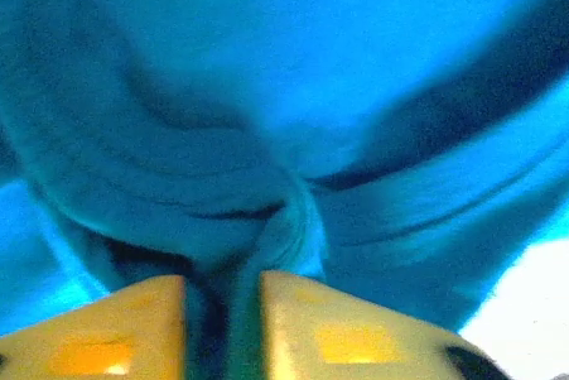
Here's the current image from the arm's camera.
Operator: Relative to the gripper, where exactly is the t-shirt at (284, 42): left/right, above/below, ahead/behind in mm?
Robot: Right by 15 mm; up by 36 mm; forward by 47 mm
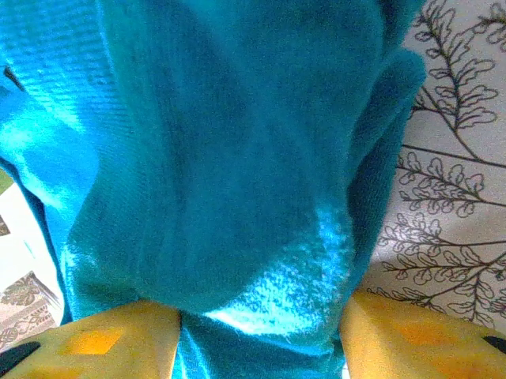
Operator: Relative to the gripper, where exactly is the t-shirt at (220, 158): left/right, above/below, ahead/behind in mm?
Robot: Left by 9 mm; up by 48 mm; back by 1 mm
